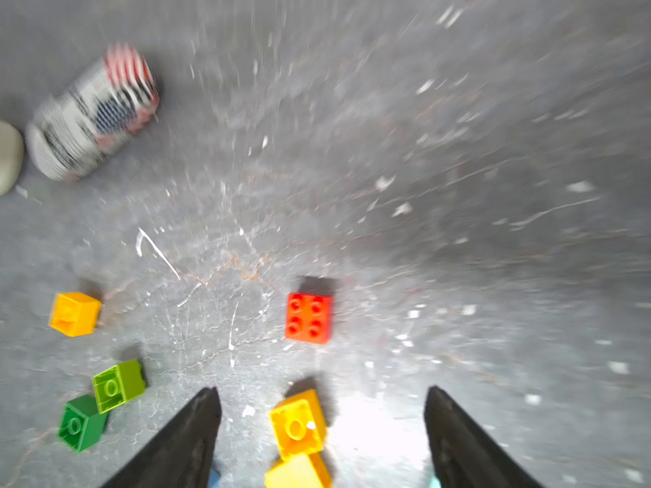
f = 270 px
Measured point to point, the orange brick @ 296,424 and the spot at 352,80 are 255 mm apart.
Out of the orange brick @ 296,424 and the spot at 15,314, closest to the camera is the orange brick @ 296,424.
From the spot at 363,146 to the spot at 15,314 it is 427 mm.
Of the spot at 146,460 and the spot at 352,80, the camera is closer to the spot at 146,460.
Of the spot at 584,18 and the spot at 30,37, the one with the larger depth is the spot at 30,37.
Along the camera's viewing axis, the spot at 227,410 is 234 mm out.
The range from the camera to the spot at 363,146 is 221 mm.
